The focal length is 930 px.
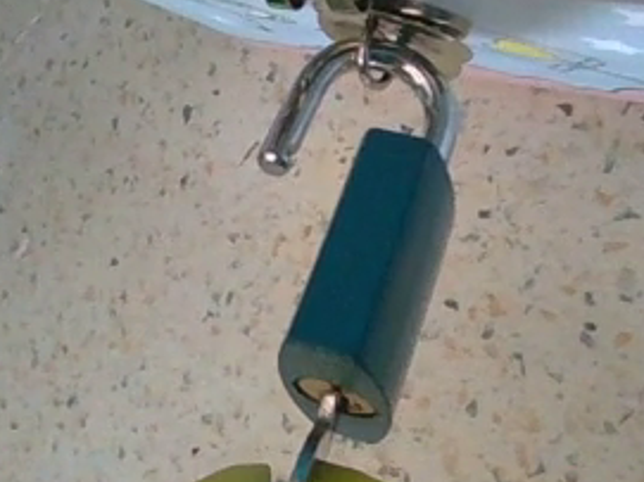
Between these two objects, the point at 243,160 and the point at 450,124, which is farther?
the point at 243,160

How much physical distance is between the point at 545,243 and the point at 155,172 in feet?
0.33

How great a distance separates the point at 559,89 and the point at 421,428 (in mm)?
60

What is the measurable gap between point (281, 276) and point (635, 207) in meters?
0.07

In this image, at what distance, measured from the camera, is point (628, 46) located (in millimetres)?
98

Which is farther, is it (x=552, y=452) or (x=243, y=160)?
(x=243, y=160)

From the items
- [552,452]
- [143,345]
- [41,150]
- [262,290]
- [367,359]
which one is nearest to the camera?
[367,359]

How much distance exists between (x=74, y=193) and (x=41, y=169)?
2.0cm

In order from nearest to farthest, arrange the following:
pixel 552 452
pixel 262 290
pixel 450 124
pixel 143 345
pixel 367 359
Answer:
pixel 367 359
pixel 450 124
pixel 552 452
pixel 262 290
pixel 143 345

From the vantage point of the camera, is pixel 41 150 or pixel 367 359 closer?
pixel 367 359

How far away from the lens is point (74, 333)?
227 mm

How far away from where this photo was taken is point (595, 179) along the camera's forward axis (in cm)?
14.3

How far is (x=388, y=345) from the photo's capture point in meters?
0.09

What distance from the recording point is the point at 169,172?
0.21 m

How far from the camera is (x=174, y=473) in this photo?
0.20m

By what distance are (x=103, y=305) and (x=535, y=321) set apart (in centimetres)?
11.3

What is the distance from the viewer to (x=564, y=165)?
14.6cm

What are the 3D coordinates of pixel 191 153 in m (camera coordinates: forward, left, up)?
(0.208, 0.029, 0.020)

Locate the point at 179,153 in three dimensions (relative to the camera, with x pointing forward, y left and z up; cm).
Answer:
(21.0, 3.3, 2.0)

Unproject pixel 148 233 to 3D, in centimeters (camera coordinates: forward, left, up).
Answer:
(21.4, 4.0, 0.2)

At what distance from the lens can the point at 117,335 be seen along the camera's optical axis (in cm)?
21.5

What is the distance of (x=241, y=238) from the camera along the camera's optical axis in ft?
0.63

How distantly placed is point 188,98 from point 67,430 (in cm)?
8.4
